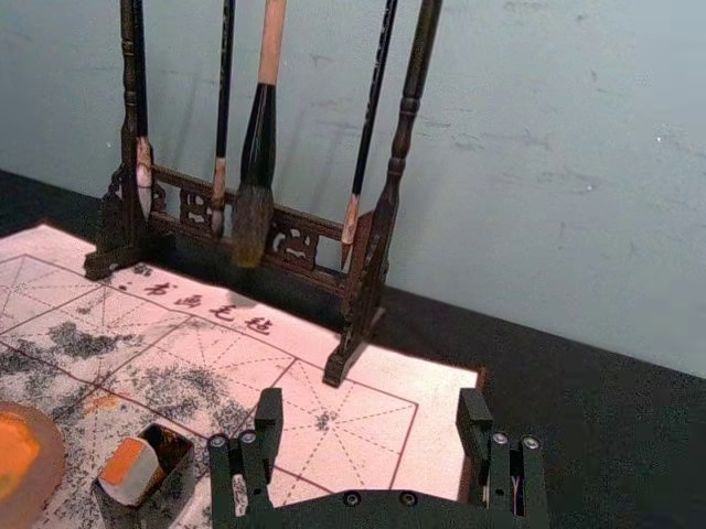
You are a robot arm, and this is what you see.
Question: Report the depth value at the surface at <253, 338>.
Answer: About 35.5 centimeters.

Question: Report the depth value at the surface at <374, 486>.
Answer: About 25.5 centimeters.

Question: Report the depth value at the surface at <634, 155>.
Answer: About 37.1 centimeters.

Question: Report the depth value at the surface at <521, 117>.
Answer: About 38.8 centimeters.

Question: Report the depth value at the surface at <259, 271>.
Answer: About 45.9 centimeters.

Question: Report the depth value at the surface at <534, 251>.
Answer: About 42.4 centimeters.

